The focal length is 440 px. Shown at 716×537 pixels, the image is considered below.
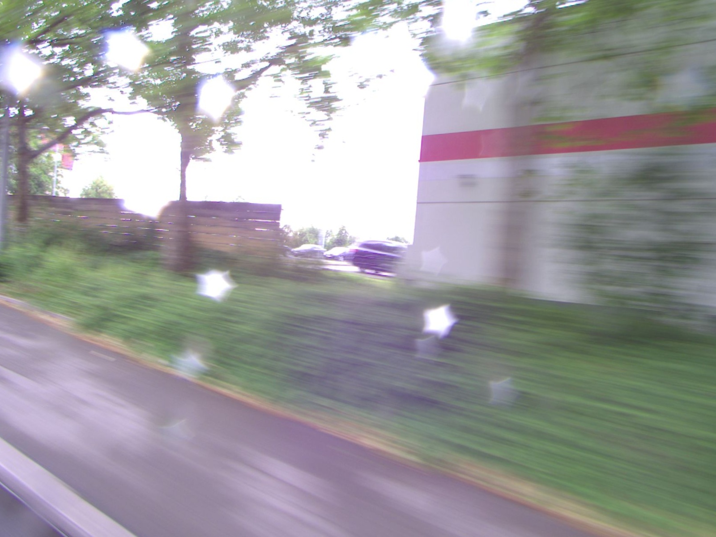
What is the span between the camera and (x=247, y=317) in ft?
18.5

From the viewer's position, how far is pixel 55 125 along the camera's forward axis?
17112 millimetres

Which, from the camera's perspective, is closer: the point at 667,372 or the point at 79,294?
the point at 667,372

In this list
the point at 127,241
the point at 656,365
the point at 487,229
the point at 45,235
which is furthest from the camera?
the point at 45,235

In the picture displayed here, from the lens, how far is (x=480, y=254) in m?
12.8

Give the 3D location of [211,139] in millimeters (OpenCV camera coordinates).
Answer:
(-1447, -1222, 4367)

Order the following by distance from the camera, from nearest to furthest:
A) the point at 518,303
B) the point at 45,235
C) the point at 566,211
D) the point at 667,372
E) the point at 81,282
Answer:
the point at 667,372
the point at 518,303
the point at 81,282
the point at 566,211
the point at 45,235

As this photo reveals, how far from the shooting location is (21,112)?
42.4 ft

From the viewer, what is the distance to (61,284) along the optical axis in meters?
7.78

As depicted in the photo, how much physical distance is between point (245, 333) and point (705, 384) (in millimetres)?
4398

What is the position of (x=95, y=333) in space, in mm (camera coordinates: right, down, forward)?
(-3813, 917, 6349)

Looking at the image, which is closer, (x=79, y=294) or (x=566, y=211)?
(x=79, y=294)

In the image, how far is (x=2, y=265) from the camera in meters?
9.88

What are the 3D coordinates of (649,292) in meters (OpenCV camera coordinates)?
(3.25, 0.26, 4.97)

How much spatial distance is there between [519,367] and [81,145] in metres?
23.6

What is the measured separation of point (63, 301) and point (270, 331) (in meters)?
4.61

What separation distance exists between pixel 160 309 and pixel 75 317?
151 centimetres

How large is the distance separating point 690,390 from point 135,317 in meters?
6.59

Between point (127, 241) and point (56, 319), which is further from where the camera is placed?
point (127, 241)

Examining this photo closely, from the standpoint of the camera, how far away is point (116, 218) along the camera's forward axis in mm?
16151

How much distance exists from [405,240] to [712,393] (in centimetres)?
1124

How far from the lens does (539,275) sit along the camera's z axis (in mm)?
11917

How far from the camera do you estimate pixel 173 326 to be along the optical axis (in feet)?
18.7
